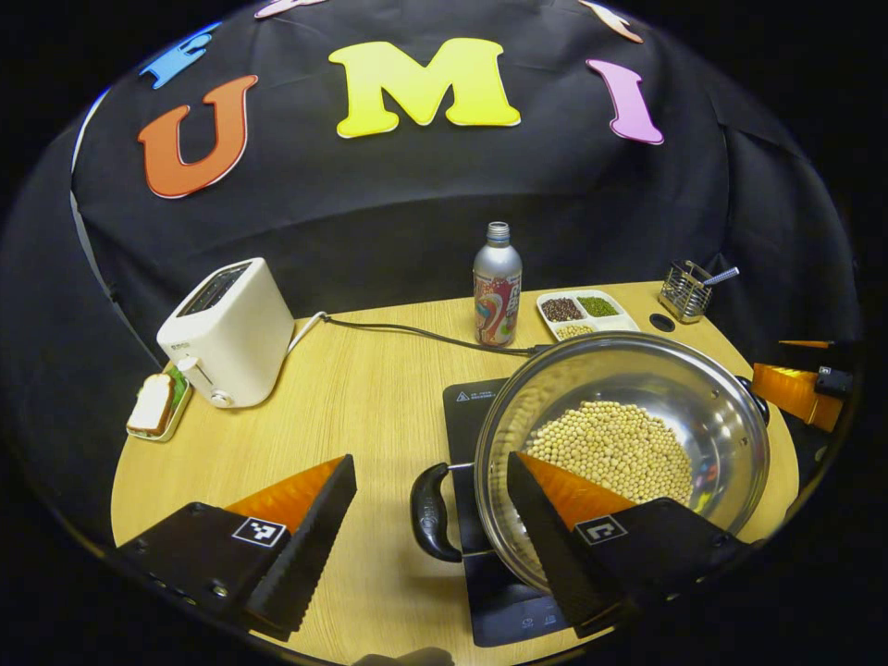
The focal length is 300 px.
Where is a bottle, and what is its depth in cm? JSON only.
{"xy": [498, 288], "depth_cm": 34.7}
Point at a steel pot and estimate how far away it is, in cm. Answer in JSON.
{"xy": [678, 388], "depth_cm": 21.4}
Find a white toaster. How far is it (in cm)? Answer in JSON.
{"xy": [227, 331], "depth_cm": 29.5}
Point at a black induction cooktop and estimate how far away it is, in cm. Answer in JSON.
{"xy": [463, 406], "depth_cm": 28.8}
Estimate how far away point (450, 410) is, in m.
0.288
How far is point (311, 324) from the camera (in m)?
0.505
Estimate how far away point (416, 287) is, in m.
0.630
